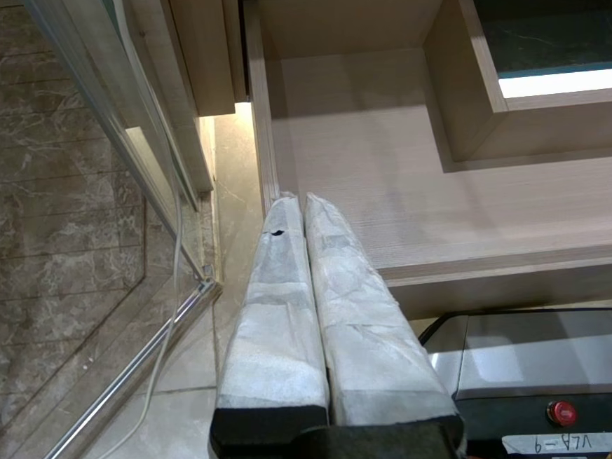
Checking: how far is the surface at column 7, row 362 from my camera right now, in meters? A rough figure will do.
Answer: 0.66 m
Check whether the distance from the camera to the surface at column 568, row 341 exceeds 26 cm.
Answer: Yes
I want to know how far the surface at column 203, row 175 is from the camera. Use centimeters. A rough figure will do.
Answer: 72 cm
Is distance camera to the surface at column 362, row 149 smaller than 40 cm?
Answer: No
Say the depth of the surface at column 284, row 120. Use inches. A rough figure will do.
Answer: 24 in
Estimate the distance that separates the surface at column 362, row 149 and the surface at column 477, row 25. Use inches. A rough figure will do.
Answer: 7 in
